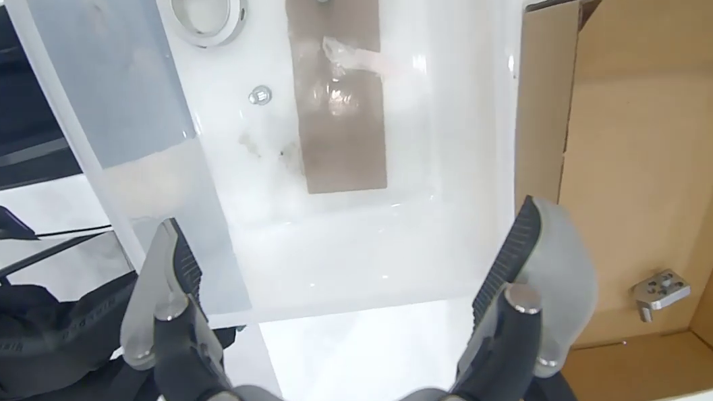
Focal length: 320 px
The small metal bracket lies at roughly 26.8 cm from the camera.
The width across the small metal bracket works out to 2.8 cm.
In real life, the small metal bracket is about 4.5 cm long.
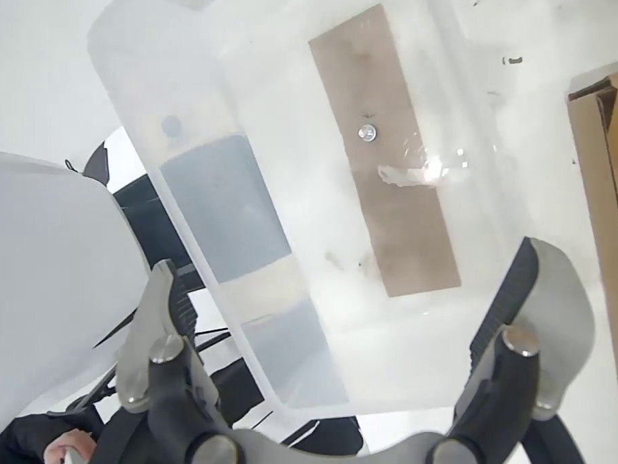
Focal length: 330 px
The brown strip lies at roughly 26.5 cm from the camera.
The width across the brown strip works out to 5.6 cm.
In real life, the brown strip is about 21.6 cm long.
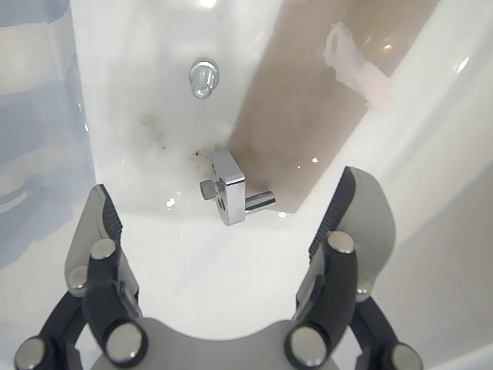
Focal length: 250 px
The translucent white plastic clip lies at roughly 10.9 cm from the camera.
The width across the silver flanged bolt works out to 1.3 cm.
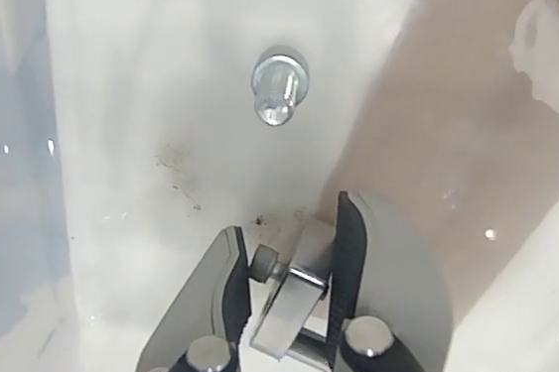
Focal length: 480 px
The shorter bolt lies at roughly 11.0 cm from the camera.
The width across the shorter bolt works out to 1.3 cm.
